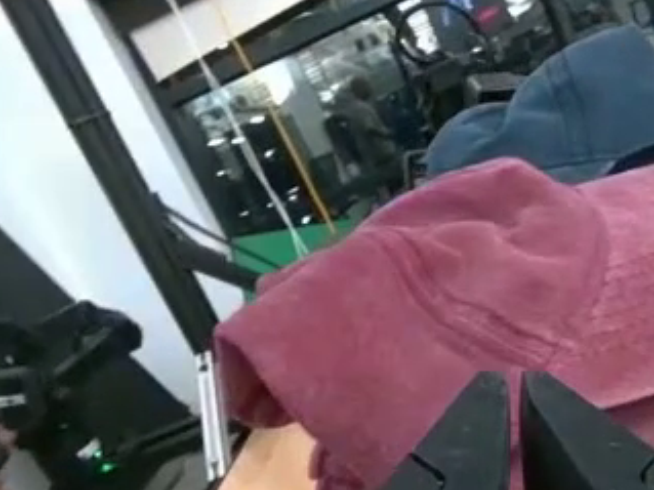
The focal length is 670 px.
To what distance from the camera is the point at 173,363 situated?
362.5 cm

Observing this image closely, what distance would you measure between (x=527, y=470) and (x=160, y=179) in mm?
3737

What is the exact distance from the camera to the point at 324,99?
3.679 meters

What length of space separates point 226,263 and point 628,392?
0.655 m

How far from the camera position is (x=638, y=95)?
13.07 inches

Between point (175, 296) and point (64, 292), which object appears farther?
point (64, 292)

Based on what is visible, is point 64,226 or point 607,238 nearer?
point 607,238

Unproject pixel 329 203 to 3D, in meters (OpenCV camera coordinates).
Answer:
(0.029, -0.226, 3.781)

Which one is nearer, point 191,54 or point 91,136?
point 91,136

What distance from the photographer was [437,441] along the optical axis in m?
0.074

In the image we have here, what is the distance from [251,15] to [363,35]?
57.8cm

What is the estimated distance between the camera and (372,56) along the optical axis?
11.855 ft

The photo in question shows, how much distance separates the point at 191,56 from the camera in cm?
363.8

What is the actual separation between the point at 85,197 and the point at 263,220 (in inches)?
36.55

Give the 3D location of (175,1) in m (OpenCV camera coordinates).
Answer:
(-0.732, -1.219, 3.579)

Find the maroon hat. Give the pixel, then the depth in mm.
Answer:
[609,302], 190 mm

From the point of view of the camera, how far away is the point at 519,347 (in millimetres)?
178

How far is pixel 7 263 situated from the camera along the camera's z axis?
298.9 centimetres
